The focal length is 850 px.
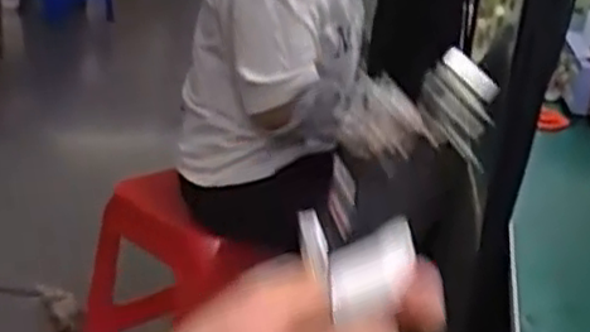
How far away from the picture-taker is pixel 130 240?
1563 millimetres

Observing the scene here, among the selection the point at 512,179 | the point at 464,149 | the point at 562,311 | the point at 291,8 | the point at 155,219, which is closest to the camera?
the point at 464,149

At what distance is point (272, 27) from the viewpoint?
1173 millimetres

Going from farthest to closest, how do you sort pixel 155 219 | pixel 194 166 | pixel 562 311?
pixel 155 219 > pixel 194 166 > pixel 562 311

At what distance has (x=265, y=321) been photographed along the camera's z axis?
0.312m

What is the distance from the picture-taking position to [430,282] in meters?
0.300

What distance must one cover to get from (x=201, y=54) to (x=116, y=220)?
41.9cm

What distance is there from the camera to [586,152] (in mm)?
1192

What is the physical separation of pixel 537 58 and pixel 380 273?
1.693 ft

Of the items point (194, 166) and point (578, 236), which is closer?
point (578, 236)

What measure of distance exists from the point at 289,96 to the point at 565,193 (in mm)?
406

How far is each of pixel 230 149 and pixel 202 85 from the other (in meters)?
0.112

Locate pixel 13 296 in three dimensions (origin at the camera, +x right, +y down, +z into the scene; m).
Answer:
(-0.570, 0.262, 1.781)

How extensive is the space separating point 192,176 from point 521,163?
0.646 metres

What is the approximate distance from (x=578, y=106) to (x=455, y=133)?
3.149 ft

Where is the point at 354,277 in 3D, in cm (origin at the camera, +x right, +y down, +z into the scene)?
(2.2, 4.0, 31.0)

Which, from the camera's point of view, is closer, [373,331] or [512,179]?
[373,331]

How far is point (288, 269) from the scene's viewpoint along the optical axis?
0.322 metres

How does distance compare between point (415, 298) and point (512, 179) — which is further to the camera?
point (512, 179)

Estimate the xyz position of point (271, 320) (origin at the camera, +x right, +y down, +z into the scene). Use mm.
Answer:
(-8, 56, 312)

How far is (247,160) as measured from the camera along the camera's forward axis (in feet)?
4.326

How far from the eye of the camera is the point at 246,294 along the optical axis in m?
0.319

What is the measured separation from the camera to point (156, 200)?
5.075 feet
